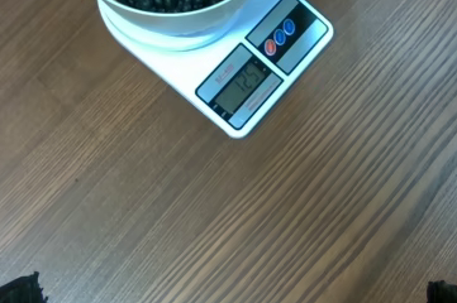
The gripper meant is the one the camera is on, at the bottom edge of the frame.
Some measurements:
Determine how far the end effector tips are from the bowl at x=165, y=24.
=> 0.269 m
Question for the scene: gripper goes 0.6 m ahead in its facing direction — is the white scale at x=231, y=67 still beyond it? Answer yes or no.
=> no
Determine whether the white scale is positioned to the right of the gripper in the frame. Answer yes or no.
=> no
